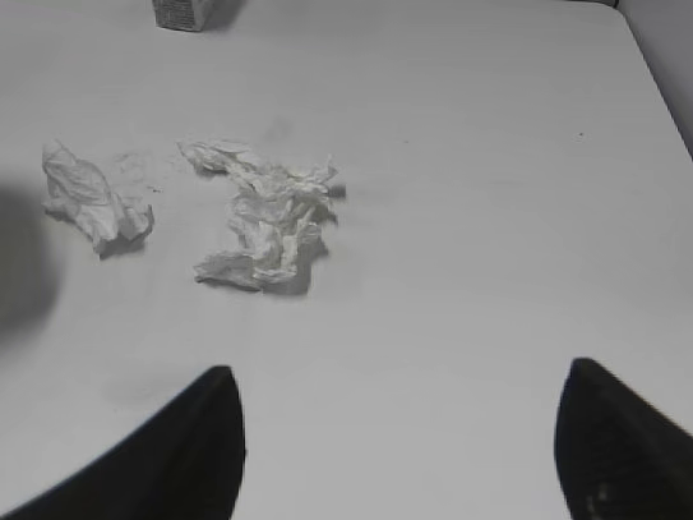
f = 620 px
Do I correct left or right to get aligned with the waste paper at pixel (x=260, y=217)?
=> left
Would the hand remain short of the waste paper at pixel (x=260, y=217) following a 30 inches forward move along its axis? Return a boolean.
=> false
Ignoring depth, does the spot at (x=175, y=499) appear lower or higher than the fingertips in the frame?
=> lower
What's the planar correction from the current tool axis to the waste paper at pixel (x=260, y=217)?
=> left by 3.4 inches / down by 2.0 inches
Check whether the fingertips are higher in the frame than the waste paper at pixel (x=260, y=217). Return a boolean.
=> false
